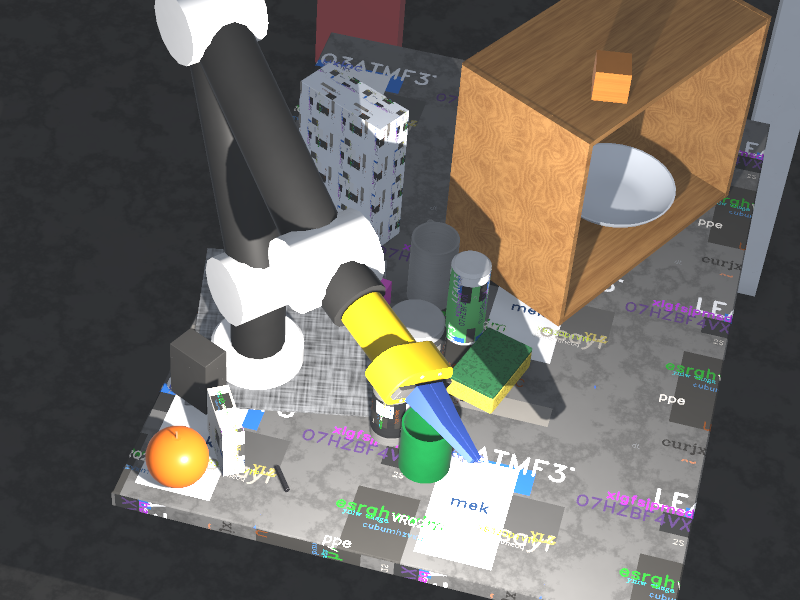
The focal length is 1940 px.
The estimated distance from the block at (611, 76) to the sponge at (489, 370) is 41 centimeters.
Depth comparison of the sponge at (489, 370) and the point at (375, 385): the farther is the sponge at (489, 370).
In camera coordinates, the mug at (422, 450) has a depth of 240 centimeters.
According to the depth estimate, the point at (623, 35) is 258 centimeters from the camera.
